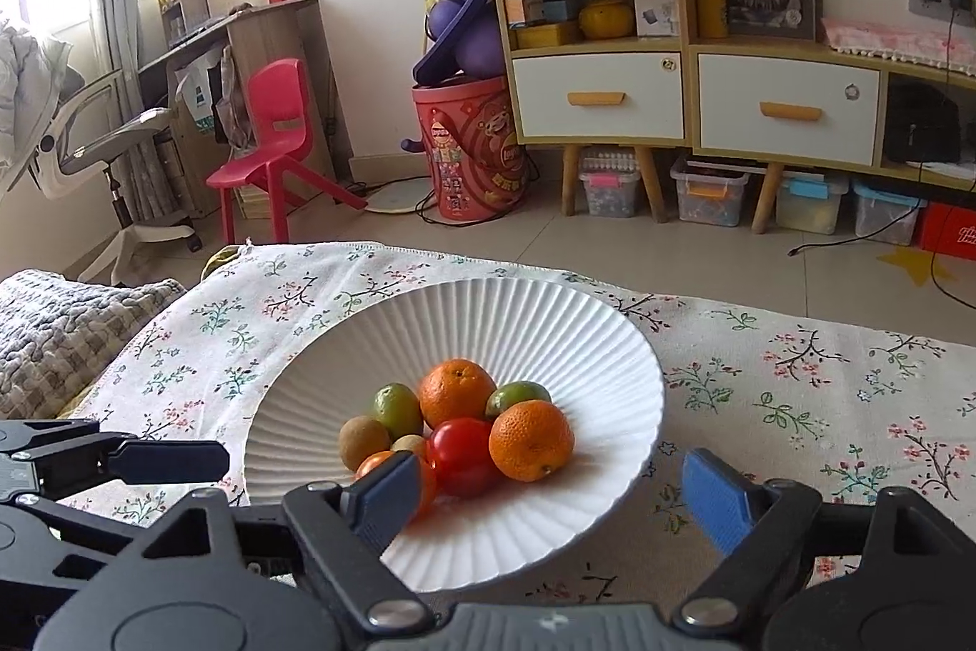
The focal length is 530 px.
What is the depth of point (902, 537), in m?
0.074
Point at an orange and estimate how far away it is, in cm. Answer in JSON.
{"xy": [529, 441], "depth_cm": 21.8}
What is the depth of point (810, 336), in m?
0.328
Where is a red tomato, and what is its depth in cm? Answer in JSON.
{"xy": [462, 463], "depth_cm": 23.2}
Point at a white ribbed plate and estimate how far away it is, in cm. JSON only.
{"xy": [549, 334], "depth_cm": 30.6}
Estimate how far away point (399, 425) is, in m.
0.263
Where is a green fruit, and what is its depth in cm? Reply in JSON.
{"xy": [395, 405], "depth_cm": 26.7}
